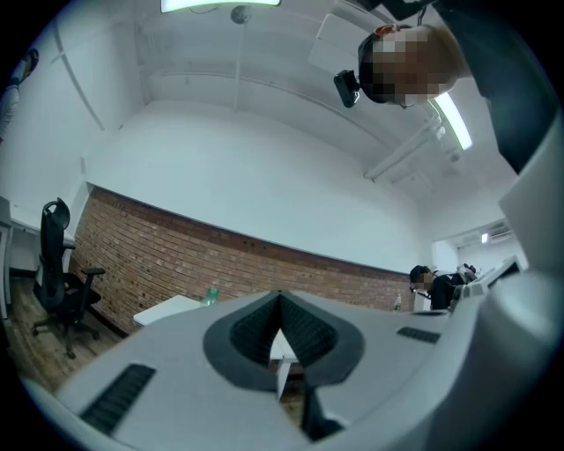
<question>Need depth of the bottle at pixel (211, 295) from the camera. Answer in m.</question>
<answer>0.69 metres</answer>
